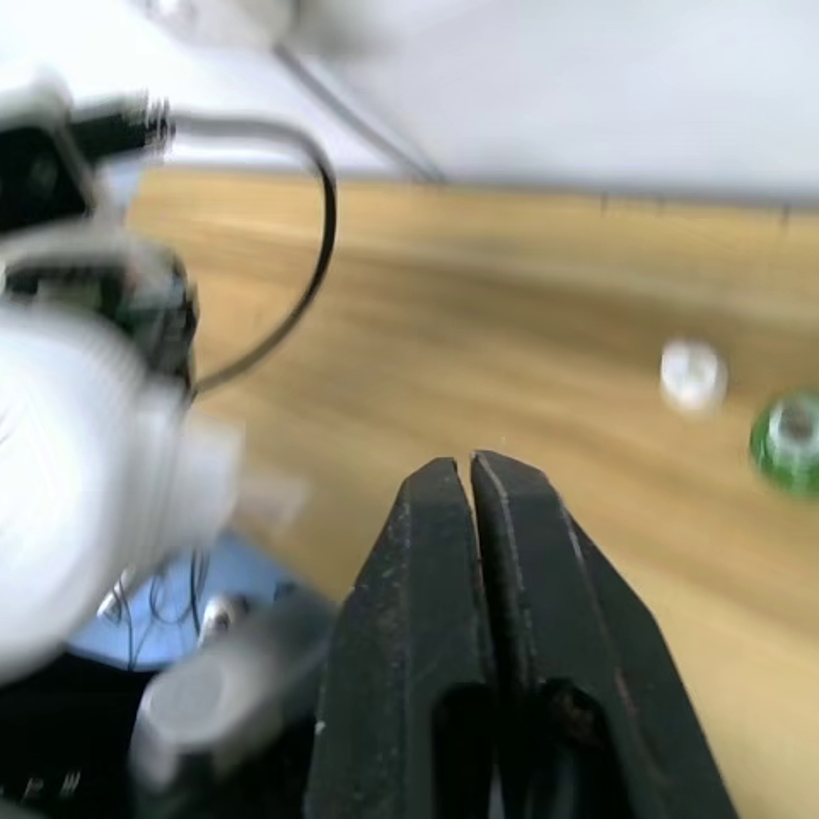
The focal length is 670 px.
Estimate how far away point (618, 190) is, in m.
0.39
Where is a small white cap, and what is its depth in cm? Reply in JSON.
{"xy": [693, 371], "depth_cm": 32.1}
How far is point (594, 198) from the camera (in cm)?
39.9
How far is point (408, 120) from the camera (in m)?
0.41
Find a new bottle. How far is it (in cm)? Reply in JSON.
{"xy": [807, 442], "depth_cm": 27.3}
